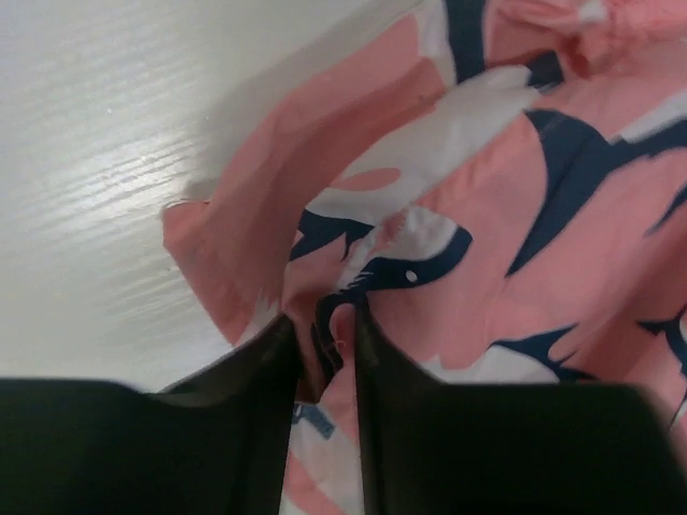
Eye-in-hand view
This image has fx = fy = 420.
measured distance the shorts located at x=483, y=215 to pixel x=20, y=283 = 156 mm
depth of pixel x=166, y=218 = 139 mm
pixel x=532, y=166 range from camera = 132 mm
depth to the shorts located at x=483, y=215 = 135 mm
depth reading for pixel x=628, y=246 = 154 mm
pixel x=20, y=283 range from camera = 142 mm
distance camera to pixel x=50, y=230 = 137 mm
